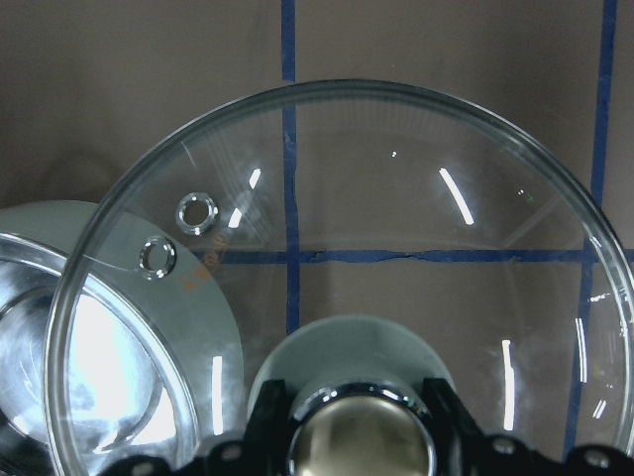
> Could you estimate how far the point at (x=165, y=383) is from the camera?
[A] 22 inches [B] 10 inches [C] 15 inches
B
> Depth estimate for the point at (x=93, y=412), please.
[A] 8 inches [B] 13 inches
B
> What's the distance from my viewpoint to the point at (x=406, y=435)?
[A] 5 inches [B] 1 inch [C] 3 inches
A
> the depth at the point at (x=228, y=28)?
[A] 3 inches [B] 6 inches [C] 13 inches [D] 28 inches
C
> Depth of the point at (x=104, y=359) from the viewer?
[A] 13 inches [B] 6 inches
A
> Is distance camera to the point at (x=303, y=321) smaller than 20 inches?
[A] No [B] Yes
B
